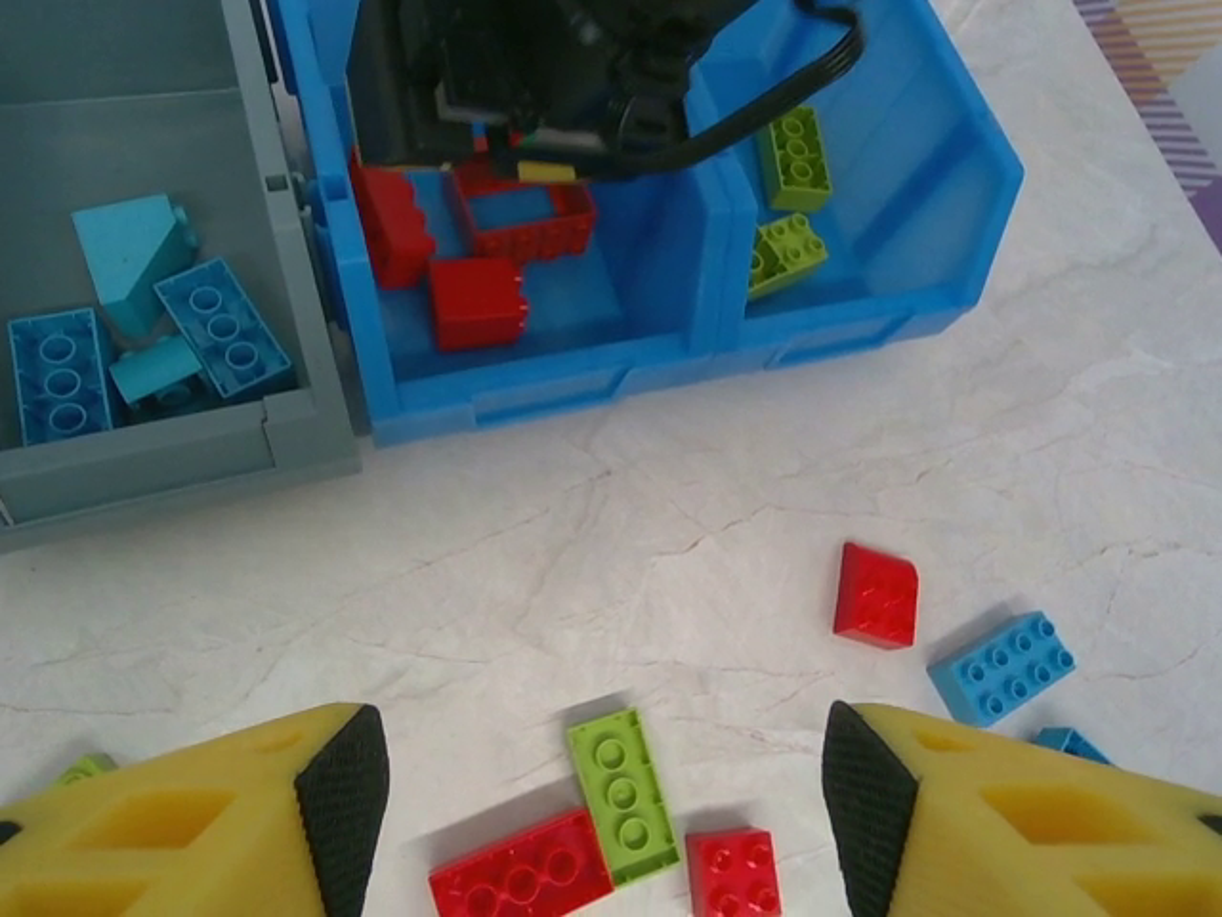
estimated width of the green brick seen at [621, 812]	31mm
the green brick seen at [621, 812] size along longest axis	64mm
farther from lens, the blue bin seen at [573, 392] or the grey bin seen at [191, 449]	The blue bin
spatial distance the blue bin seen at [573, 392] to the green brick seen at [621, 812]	178mm
